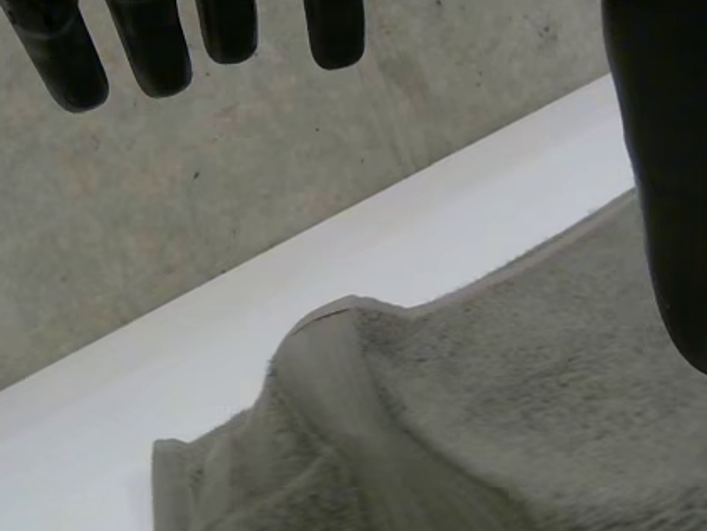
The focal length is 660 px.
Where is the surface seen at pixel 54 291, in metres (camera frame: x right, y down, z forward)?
(-0.283, 0.025, 0.621)

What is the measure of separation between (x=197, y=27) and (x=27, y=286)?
291mm

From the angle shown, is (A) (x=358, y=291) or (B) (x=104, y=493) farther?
(A) (x=358, y=291)

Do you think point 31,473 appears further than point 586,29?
No

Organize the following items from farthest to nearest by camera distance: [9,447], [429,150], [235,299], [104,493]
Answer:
[429,150] → [235,299] → [9,447] → [104,493]

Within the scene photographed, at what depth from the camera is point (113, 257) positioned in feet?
2.073

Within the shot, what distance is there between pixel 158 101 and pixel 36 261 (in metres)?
0.188

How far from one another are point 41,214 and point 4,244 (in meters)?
0.043

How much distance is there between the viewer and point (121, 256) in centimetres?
63.4

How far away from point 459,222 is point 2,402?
0.432m

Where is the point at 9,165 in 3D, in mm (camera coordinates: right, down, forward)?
(-311, -90, 589)

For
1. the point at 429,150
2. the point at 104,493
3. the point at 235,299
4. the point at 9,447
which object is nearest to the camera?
the point at 104,493

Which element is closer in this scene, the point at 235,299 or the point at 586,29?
the point at 235,299

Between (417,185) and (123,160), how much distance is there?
0.289 meters

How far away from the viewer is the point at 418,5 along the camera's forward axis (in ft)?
2.242

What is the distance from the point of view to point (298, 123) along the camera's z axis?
665 mm

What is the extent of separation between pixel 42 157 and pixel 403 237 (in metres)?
0.337

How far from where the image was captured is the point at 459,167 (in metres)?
0.678

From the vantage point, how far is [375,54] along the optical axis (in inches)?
26.70

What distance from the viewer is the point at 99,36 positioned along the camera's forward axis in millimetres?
591

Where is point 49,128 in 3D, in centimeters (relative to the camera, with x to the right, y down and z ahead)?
(-27.7, -12.5, 59.4)

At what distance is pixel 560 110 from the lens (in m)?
0.715

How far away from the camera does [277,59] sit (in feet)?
2.126
